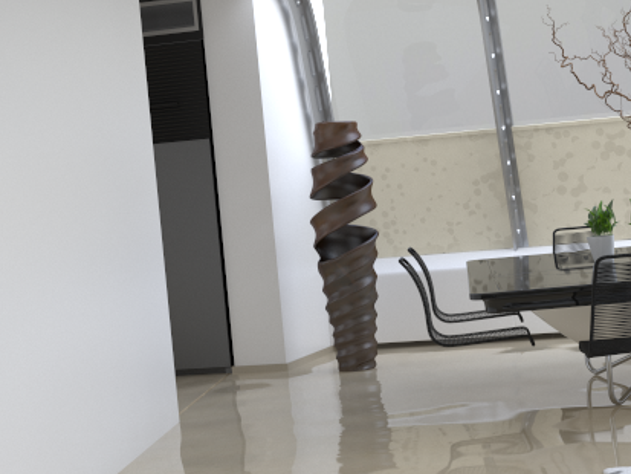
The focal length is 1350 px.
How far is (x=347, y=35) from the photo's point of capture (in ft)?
36.5

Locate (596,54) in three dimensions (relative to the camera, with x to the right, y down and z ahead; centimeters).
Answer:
(221, -145, 1053)

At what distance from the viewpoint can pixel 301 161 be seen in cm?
1101

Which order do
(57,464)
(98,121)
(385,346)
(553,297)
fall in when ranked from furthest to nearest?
(385,346) > (98,121) > (553,297) > (57,464)

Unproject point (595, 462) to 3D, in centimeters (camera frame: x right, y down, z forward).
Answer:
(124, 100, 592)

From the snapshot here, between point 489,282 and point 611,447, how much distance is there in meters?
1.25

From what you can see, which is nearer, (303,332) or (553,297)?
(553,297)

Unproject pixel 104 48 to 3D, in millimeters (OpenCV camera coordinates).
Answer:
(-1105, -1002, 7430)

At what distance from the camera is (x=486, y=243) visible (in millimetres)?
11284

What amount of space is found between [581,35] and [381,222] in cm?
234

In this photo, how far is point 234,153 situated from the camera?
1044 cm

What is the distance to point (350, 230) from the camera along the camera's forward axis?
10.2 metres

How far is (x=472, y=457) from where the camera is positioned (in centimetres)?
632

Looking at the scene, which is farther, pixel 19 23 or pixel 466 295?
pixel 466 295

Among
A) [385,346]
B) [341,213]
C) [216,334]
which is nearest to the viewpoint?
[341,213]

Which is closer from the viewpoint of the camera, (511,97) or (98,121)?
(98,121)

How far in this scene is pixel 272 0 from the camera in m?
10.7

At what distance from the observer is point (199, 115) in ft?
34.5

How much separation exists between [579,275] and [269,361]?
13.0ft

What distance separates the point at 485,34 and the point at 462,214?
1609 millimetres

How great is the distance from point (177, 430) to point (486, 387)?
1.91 metres

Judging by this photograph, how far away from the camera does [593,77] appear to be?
34.8 feet

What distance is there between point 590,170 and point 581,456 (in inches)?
199
